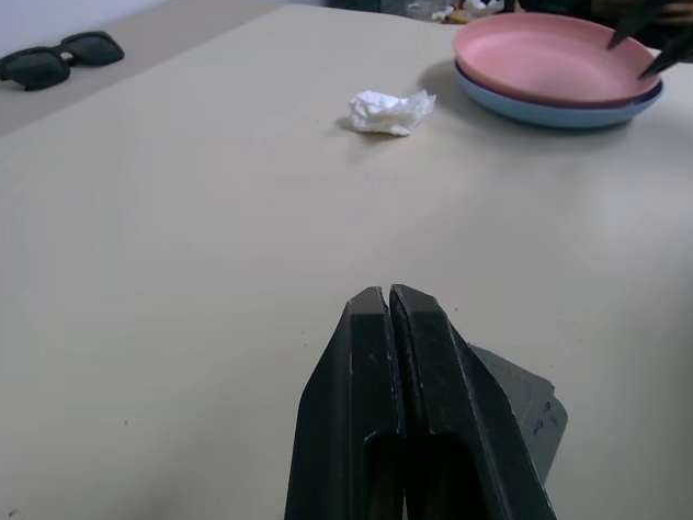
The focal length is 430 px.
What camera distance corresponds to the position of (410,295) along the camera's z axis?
0.083m

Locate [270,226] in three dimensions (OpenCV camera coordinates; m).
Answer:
(-0.048, -0.021, 0.279)

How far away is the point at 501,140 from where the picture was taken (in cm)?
35.8

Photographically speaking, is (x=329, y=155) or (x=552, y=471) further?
(x=329, y=155)

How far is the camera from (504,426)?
6.0 centimetres

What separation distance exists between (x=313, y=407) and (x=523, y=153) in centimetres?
33.2

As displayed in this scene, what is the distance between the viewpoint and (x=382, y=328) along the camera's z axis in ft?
0.243

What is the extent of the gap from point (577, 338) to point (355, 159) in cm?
20.2

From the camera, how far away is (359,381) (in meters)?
0.064

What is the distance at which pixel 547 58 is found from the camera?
1.475 ft

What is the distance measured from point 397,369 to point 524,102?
14.20 inches

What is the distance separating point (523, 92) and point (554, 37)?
16.1cm

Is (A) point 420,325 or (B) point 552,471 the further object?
(B) point 552,471

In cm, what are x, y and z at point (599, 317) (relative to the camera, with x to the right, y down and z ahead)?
(12.9, 3.0, 22.1)

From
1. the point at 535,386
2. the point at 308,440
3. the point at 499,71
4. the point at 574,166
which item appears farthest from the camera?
the point at 499,71

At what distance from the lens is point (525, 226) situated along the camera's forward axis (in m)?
0.276

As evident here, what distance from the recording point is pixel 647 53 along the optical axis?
406mm

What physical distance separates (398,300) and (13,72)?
54.7 cm

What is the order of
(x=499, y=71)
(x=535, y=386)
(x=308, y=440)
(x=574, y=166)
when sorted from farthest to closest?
(x=499, y=71) > (x=574, y=166) > (x=535, y=386) > (x=308, y=440)

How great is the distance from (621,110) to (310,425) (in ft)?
1.309

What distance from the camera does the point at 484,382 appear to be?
0.066 m

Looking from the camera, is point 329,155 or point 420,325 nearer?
point 420,325

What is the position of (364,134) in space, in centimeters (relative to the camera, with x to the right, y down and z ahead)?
(1.5, -10.6, 36.9)
